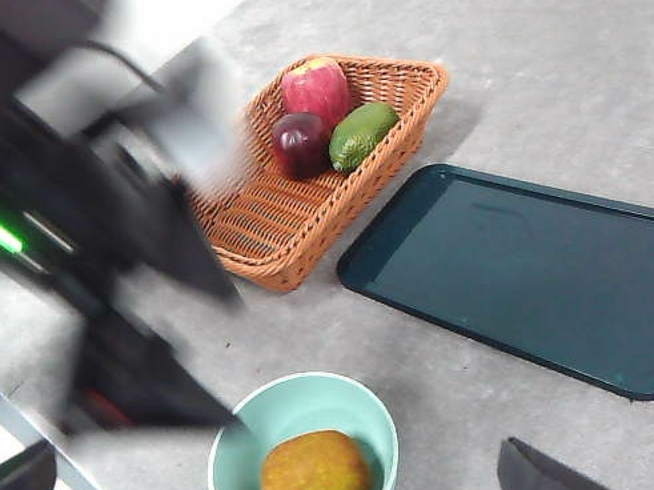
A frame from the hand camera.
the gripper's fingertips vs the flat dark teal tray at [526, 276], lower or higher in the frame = lower
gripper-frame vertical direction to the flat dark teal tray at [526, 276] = down
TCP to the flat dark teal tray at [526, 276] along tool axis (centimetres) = 33.4
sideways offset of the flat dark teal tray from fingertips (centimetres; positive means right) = +19.0
